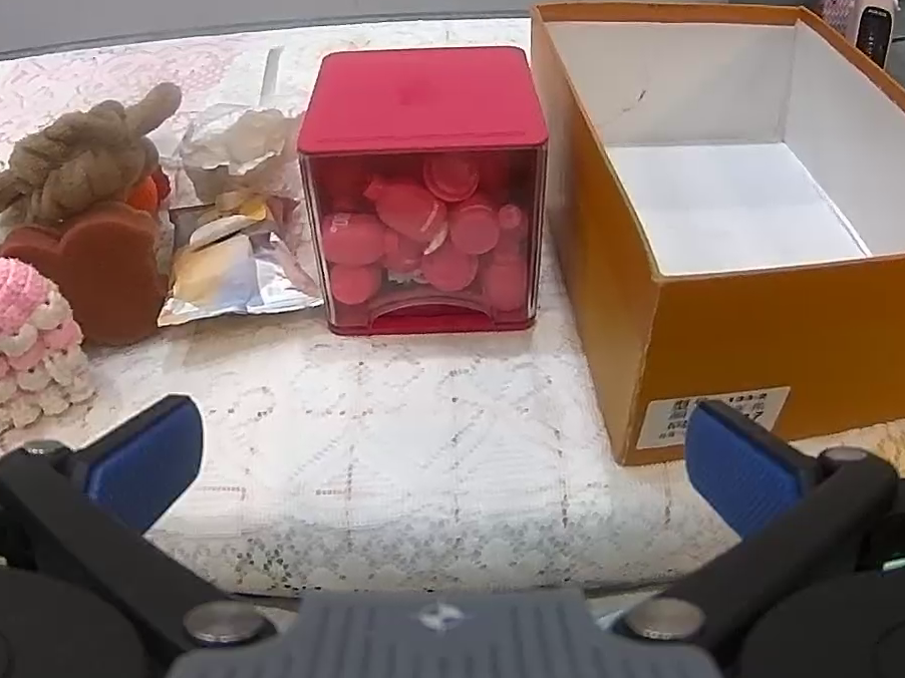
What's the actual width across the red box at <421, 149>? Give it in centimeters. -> 11.2
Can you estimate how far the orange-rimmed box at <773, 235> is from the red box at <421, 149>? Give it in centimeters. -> 25.9
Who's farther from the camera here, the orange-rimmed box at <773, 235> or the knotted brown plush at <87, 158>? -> orange-rimmed box
